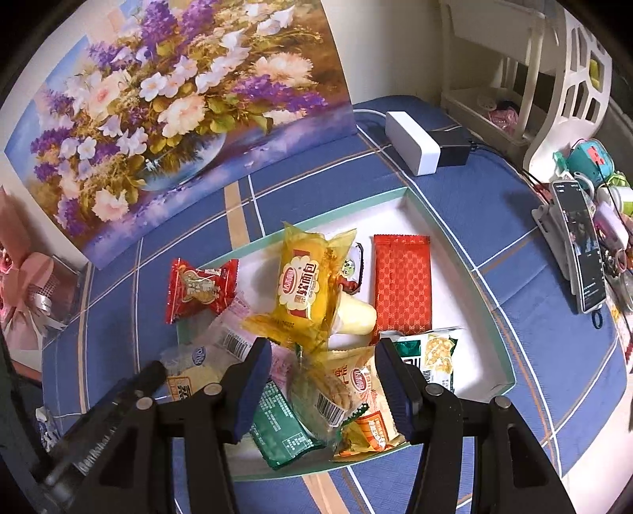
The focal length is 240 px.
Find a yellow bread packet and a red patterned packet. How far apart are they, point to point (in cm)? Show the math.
Yellow bread packet: at (300, 318), depth ≈ 17.7 cm
Red patterned packet: at (194, 291), depth ≈ 22.0 cm
Offset in the image plane ≈ 11.2 cm
Depth offset = 22.0 − 17.7 = 4.3 cm
Distance = √(offset in the image plane² + depth offset²) = √(11.2² + 4.3²) = 12.0 cm
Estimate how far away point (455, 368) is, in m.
0.186
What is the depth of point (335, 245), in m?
0.192
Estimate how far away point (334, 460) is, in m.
0.157
